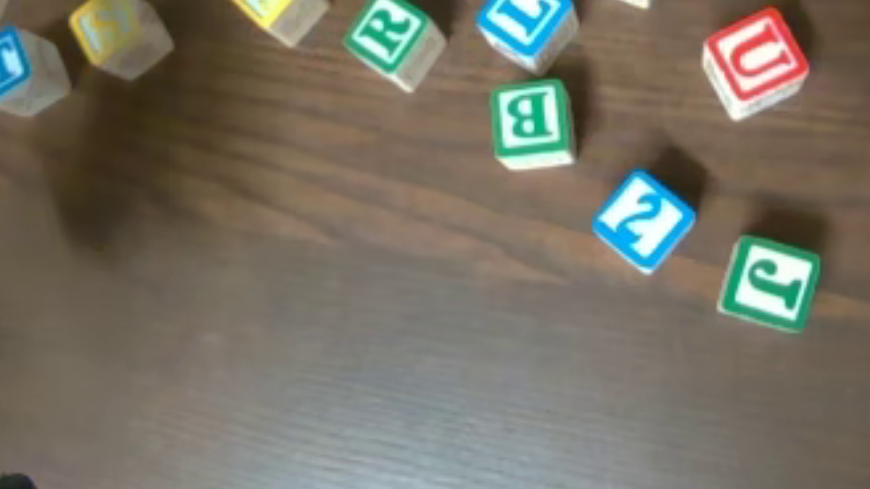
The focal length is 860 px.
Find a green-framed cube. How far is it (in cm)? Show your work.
Location: (768, 294)
Opposite edges: (732, 272), (816, 296)
Size in the image = √((816 − 732)² + (296 − 272)²) = 87 px
Actual size ≈ 3.1 cm
Distance = focal length × actual size / size in the image = 860 × 3.1 / 87 = 30.6 cm
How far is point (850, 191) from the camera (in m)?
0.345
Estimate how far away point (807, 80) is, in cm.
35.4
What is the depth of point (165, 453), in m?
0.401
